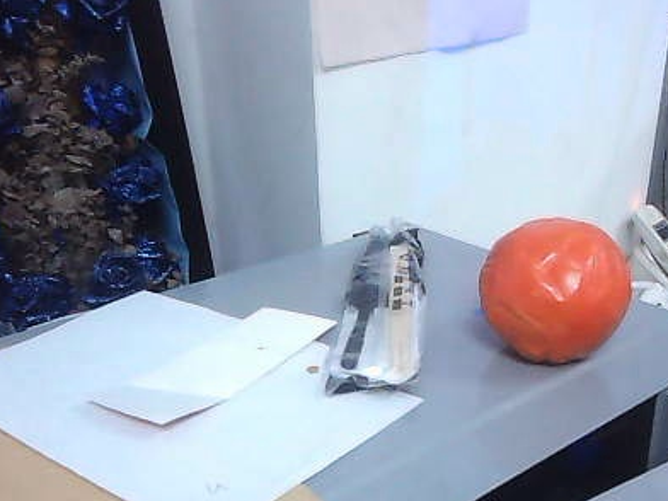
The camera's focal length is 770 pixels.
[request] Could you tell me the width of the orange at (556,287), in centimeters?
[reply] The estimated width of the orange at (556,287) is 7.5cm.
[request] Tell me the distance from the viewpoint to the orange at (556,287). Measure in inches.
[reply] The orange at (556,287) is at a depth of 14.7in.
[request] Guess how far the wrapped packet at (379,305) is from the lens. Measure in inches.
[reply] In this image, the depth of the wrapped packet at (379,305) is roughly 17.9in.
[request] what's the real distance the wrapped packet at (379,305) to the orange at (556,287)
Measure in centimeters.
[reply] The estimated distance from the orange at (556,287) to the wrapped packet at (379,305) is 11.7cm.
